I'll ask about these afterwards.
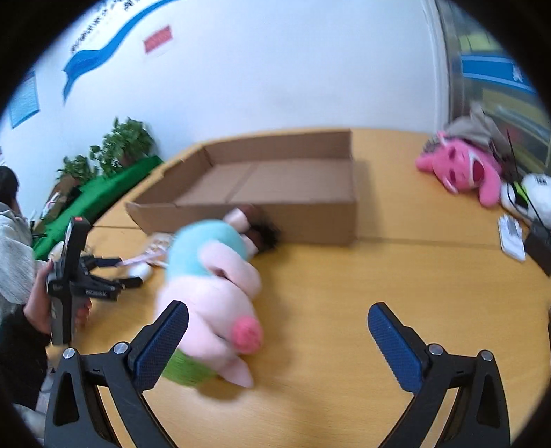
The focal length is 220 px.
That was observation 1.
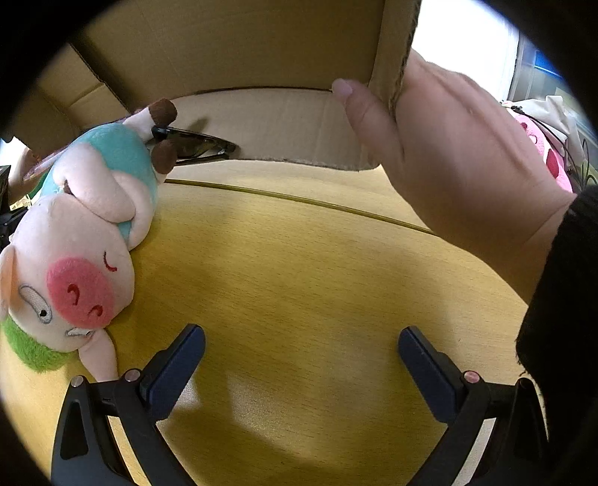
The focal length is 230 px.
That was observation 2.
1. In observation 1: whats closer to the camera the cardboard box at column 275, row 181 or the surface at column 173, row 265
surface at column 173, row 265
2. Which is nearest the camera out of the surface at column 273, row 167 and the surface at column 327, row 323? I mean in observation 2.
surface at column 327, row 323
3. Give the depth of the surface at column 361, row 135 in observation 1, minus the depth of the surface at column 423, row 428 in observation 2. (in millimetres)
663
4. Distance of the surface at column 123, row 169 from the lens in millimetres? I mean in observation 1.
1160
